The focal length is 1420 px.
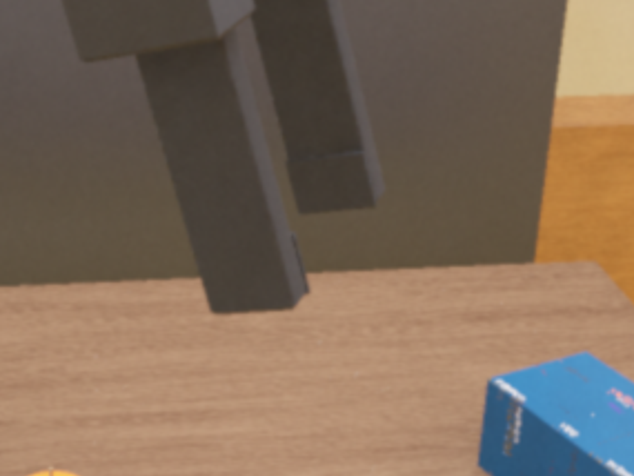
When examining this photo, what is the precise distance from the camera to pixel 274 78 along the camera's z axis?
0.34 meters

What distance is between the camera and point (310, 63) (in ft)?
1.08

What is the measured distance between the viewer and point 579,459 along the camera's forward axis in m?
0.80

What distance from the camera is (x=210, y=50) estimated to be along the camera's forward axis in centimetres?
27.4

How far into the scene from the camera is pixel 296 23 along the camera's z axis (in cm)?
32.8

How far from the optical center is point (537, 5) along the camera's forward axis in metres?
1.22

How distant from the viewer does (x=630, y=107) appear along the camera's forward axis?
188.9 centimetres
